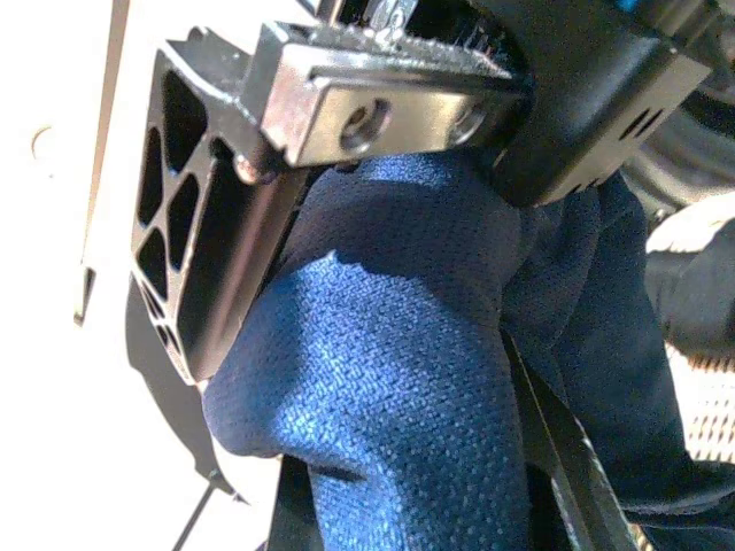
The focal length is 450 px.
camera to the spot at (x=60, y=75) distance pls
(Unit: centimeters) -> 38.4 centimeters
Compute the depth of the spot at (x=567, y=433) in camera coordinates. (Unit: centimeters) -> 7.9 centimeters
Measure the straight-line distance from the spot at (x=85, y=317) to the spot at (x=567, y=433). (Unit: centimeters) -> 141.8 centimeters
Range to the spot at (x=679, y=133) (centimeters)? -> 29.2 centimeters
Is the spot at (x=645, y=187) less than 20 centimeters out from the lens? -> no
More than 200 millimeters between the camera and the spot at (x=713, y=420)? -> yes
